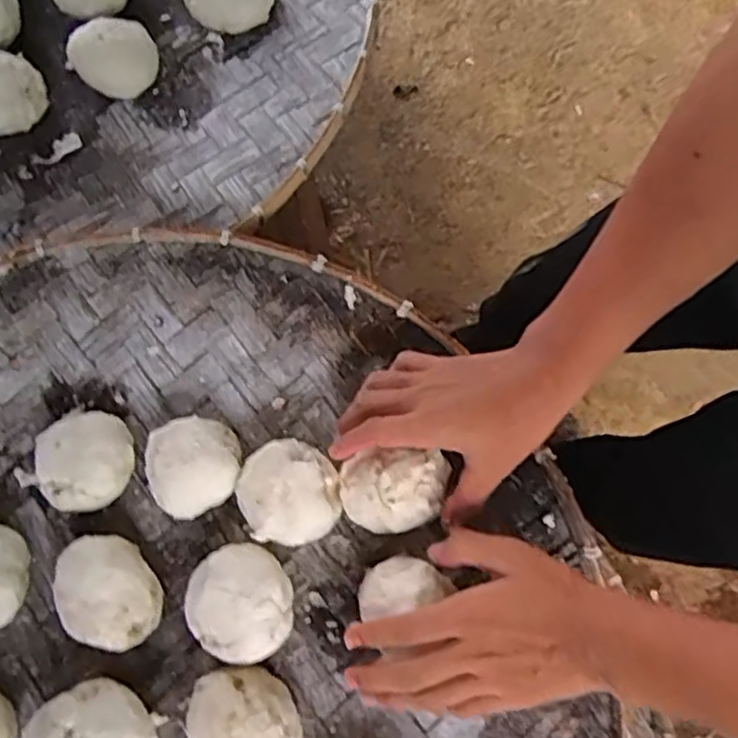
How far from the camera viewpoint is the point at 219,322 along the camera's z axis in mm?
583

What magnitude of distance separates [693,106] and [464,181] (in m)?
1.00

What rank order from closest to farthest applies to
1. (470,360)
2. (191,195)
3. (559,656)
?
1. (559,656)
2. (470,360)
3. (191,195)

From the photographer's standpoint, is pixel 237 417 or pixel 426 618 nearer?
pixel 426 618

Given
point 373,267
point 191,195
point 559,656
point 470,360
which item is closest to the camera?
point 559,656

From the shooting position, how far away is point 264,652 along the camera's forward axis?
521mm

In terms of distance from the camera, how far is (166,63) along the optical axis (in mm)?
659

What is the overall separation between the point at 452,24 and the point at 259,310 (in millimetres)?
1062

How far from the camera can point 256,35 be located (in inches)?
26.11

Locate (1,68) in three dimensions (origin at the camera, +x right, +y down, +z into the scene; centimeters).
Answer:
(-33.5, -27.4, 60.7)

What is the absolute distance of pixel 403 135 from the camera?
1.36 metres

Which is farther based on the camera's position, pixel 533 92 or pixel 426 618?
pixel 533 92

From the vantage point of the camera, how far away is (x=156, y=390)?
57.6cm

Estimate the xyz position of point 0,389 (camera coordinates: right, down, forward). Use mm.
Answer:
(-306, 16, 567)

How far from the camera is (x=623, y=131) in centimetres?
136.6

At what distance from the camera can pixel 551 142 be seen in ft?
4.46

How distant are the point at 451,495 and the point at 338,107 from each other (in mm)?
348

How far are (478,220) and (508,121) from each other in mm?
208

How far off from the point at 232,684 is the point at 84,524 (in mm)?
172

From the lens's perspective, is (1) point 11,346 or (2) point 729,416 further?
(2) point 729,416

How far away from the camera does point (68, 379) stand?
57.3 centimetres

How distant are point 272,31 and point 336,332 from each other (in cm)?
31.1

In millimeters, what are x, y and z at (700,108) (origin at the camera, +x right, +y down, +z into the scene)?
(161, -129, 365)
